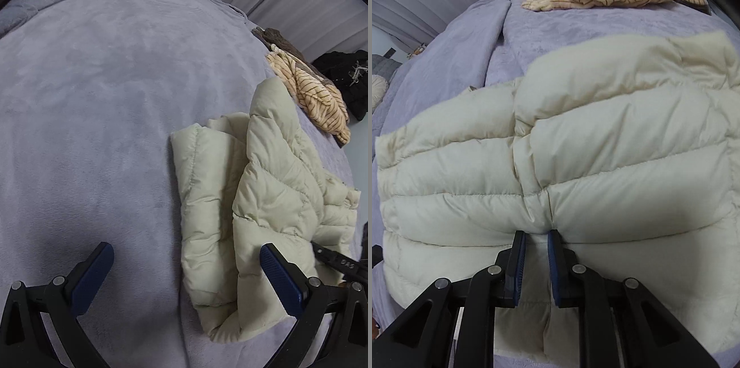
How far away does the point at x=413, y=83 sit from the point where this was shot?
Roughly 35.3 centimetres.
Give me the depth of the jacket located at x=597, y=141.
Roughly 9.1 centimetres.
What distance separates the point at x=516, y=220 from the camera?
Roughly 10.5 centimetres.
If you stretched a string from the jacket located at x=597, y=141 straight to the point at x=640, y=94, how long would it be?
Roughly 4.6 centimetres.
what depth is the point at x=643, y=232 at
Roughly 8.8 centimetres.
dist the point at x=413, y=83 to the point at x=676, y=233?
Roughly 69.8 centimetres.
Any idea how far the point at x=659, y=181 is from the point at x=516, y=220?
Roughly 8.8 centimetres.
